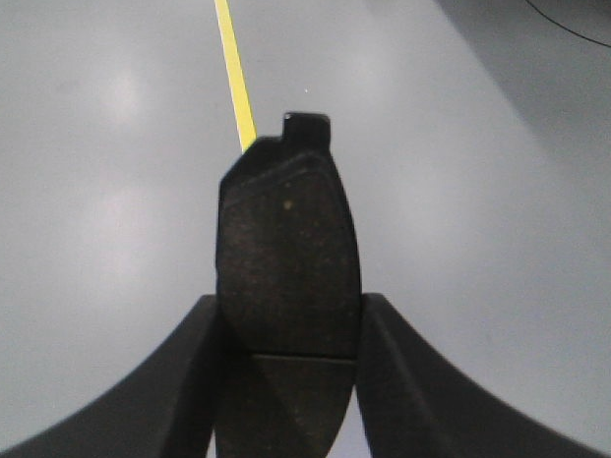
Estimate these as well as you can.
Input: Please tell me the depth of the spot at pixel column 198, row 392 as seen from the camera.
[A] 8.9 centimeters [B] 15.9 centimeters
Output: [A]
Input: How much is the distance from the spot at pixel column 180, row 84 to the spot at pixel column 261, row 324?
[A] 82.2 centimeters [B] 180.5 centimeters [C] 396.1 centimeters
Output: [B]
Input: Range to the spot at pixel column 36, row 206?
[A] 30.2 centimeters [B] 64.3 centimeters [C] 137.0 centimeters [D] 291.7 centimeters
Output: [C]
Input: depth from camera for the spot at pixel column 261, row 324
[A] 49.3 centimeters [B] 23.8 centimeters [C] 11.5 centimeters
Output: [C]
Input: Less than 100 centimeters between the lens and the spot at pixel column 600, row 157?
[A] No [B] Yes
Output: [A]
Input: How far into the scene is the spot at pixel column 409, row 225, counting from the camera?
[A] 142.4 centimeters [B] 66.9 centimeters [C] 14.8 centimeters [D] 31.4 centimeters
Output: [A]
